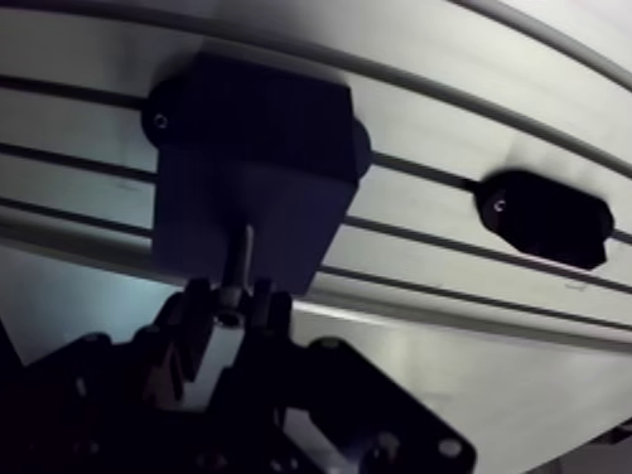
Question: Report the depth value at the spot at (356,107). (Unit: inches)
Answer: Looks like 9.1in.

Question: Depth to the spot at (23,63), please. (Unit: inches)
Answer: It's about 8.1in away.

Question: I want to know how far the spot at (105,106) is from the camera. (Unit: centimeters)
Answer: The spot at (105,106) sits about 23.0cm away.

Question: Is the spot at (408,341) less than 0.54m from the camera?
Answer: yes

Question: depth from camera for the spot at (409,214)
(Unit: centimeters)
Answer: I'd say 28.7cm.

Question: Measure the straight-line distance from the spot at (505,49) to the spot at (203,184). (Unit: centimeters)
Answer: My estimate is 14.9cm.

